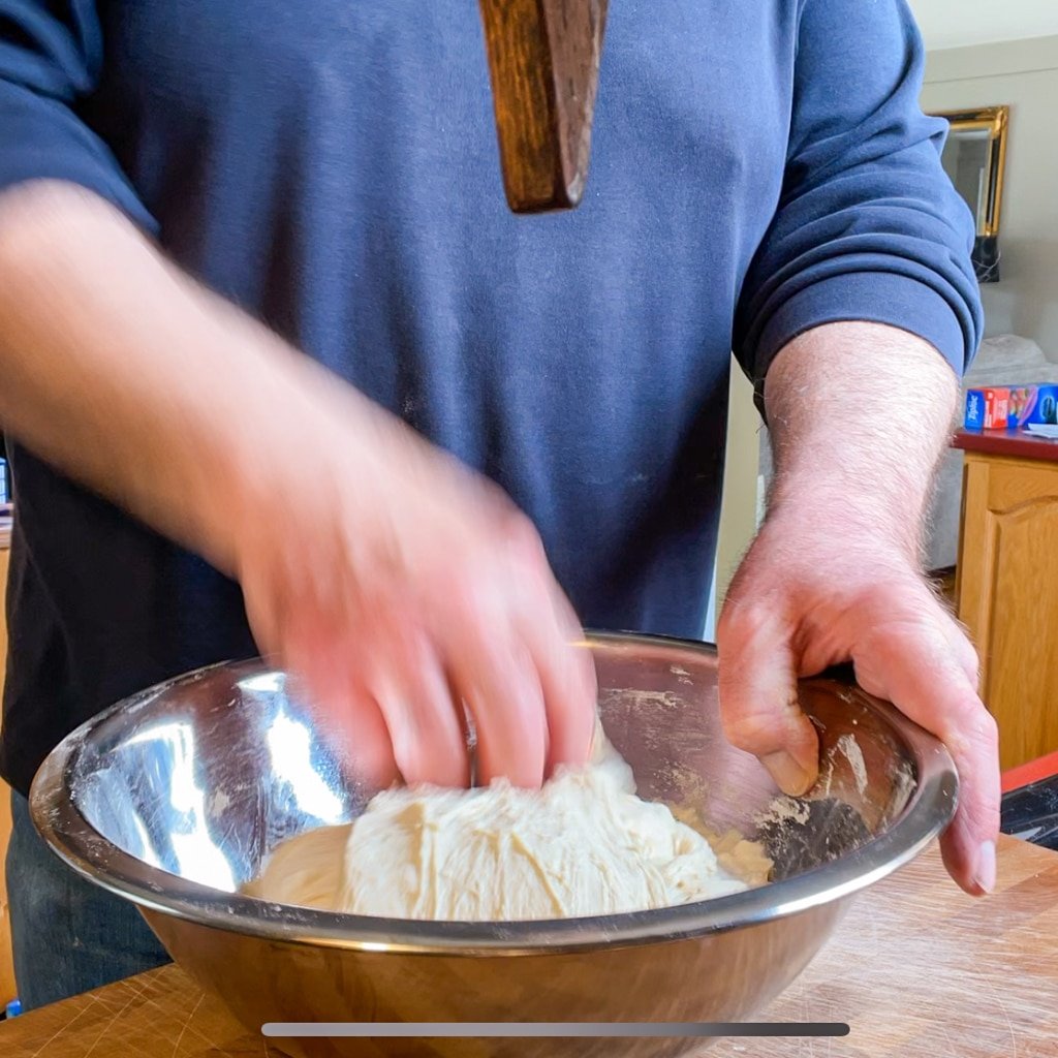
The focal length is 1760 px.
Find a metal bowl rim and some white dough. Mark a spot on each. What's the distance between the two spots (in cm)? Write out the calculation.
Metal bowl rim: pixel (487, 936), depth ≈ 63.3 cm
White dough: pixel (500, 853), depth ≈ 85.8 cm
Difference in the image plane ≈ 1.2 cm
Depth difference = 85.8 - 63.3 = 22.5 cm
Straight-line distance = √(difference in the image plane² + depth difference²) = √(1.2² + 22.5²) = 22.5 cm
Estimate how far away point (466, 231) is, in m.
1.005
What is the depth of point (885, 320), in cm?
105.5
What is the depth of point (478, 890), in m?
0.850
